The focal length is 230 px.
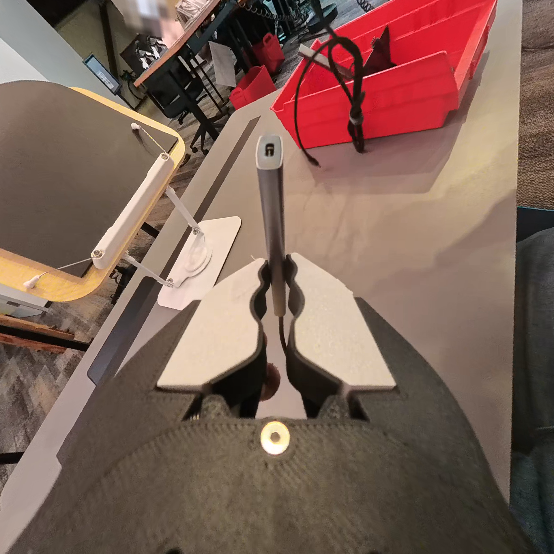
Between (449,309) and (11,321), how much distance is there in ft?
9.63

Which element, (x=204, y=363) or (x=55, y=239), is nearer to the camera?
(x=204, y=363)

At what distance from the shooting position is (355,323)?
0.08m

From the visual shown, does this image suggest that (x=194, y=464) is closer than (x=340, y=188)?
Yes

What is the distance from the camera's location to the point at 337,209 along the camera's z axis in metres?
0.38

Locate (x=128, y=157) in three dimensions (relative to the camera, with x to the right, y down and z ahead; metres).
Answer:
(-0.244, -0.197, 0.382)

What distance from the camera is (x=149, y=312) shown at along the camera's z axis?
51.8 cm

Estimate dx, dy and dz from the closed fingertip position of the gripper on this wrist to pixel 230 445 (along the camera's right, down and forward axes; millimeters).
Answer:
(-10, 45, -95)

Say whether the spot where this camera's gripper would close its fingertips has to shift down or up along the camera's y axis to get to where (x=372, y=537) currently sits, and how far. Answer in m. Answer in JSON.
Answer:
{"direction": "down", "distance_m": 0.052}

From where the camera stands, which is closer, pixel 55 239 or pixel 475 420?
pixel 475 420

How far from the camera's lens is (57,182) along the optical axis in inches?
13.65

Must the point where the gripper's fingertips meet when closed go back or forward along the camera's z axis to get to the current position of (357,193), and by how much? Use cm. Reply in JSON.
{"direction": "forward", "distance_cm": 22.9}

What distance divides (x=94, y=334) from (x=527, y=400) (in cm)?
268.3

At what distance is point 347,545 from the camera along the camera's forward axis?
3.7 cm

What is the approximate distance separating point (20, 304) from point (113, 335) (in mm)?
3784

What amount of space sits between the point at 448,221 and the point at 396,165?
0.440 ft

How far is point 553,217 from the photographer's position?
1.914 feet

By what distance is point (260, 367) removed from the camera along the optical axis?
0.243 feet

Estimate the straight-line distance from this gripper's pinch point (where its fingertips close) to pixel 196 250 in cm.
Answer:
41.3

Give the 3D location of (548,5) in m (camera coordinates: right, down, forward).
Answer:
(1.458, -1.455, 1.247)

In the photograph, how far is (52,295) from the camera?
1.015 feet

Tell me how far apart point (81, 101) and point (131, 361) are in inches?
21.33

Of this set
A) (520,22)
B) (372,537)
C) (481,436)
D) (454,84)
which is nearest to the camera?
(372,537)

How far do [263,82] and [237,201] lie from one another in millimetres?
2661

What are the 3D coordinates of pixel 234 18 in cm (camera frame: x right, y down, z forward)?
(-45.1, -276.5, 248.2)

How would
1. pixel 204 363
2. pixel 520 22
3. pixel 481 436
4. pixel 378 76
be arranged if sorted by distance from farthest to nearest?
pixel 520 22
pixel 378 76
pixel 481 436
pixel 204 363

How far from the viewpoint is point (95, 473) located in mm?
47
